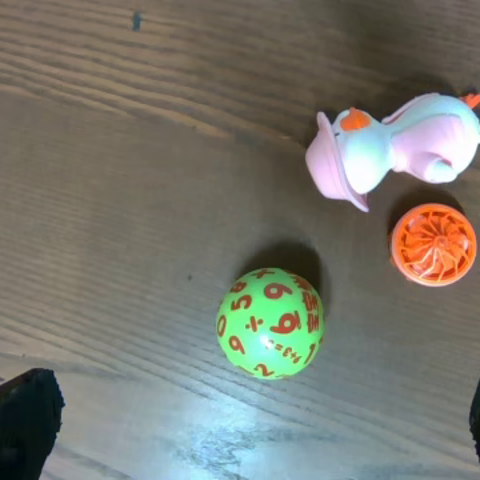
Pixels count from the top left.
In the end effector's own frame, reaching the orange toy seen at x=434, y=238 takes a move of 0.110 m right, 0.045 m down and 0.172 m forward.
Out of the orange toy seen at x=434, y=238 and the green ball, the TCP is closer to the green ball.
